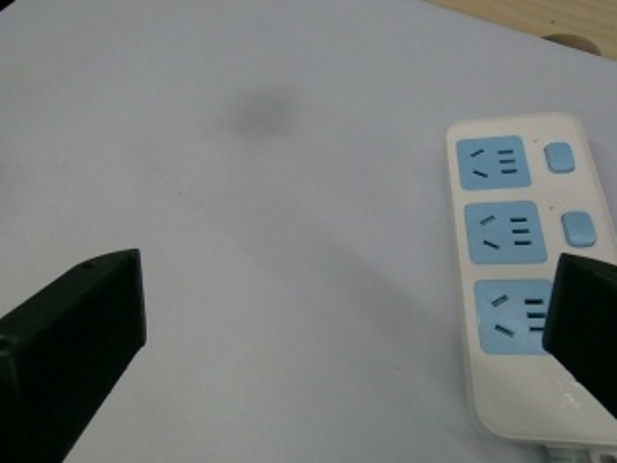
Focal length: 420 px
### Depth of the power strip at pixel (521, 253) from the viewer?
19.7 cm, roughly.

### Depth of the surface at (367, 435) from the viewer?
20.1 cm, roughly.

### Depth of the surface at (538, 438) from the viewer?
16.5 cm, roughly.

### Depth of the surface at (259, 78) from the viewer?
33.4 cm, roughly.

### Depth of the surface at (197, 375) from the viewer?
23.4 cm, roughly.

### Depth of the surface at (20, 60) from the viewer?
43.6 cm, roughly.

